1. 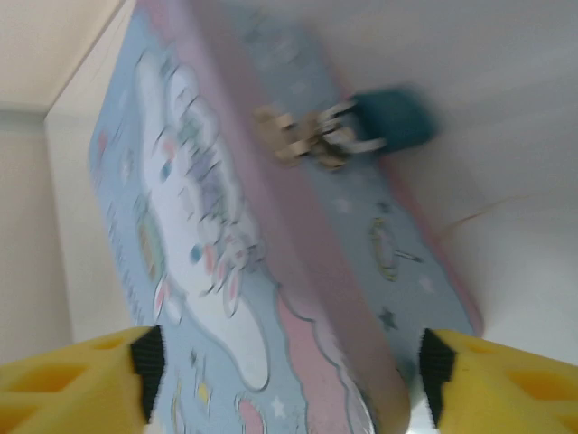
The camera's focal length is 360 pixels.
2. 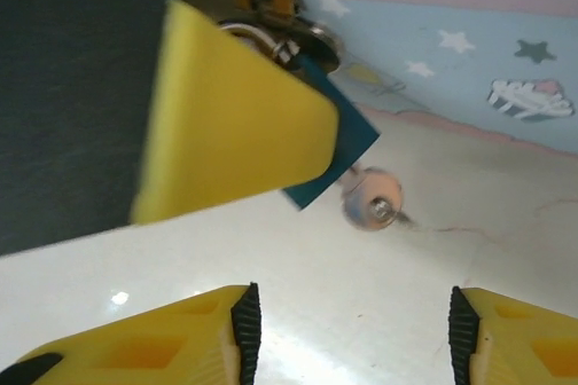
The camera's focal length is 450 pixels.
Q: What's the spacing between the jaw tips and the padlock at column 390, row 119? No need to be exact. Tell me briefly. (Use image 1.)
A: approx 85 millimetres
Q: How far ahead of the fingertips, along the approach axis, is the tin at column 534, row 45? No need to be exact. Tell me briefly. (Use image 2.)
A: Estimated 6 millimetres.
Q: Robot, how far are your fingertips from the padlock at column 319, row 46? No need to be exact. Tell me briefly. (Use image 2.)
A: That's about 56 millimetres.
